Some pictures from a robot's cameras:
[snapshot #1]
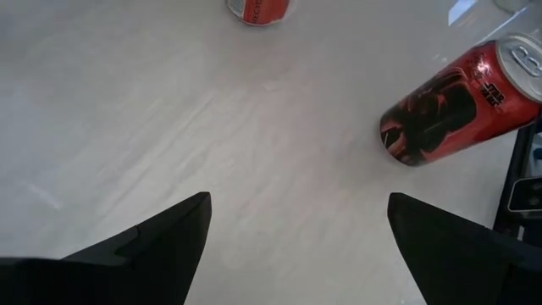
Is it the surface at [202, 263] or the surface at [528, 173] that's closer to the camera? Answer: surface at [202, 263]
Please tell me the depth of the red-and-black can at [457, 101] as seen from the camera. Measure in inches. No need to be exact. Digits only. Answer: 8
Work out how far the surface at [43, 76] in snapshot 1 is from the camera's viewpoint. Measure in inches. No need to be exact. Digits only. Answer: 8
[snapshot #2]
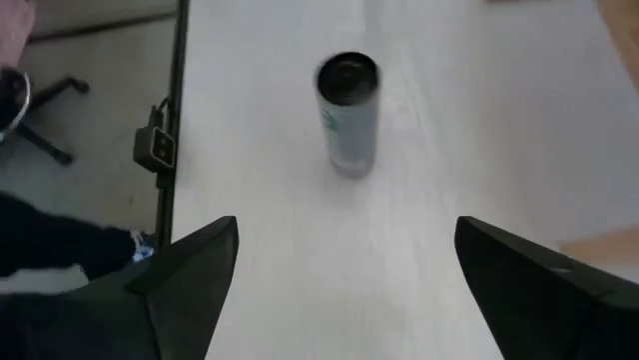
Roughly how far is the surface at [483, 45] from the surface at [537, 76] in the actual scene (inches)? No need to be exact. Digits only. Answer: 3
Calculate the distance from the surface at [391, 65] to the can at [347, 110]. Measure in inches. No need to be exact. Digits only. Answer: 9
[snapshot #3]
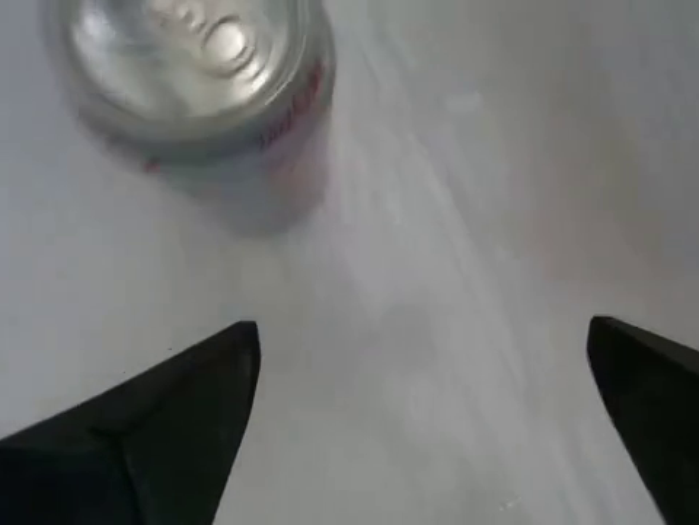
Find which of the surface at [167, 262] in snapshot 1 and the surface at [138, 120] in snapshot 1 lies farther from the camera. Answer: surface at [138, 120] in snapshot 1
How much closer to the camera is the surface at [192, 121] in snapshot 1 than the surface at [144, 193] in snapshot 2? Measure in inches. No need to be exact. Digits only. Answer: 47
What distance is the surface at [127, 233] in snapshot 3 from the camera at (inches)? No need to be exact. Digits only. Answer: 9
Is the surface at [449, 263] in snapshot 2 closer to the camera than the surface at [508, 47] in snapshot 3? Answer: Nope.
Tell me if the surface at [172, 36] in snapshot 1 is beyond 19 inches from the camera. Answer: Nope.
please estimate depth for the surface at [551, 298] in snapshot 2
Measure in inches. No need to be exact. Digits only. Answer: 3
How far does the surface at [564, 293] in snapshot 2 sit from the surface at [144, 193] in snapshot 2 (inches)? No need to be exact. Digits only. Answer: 62
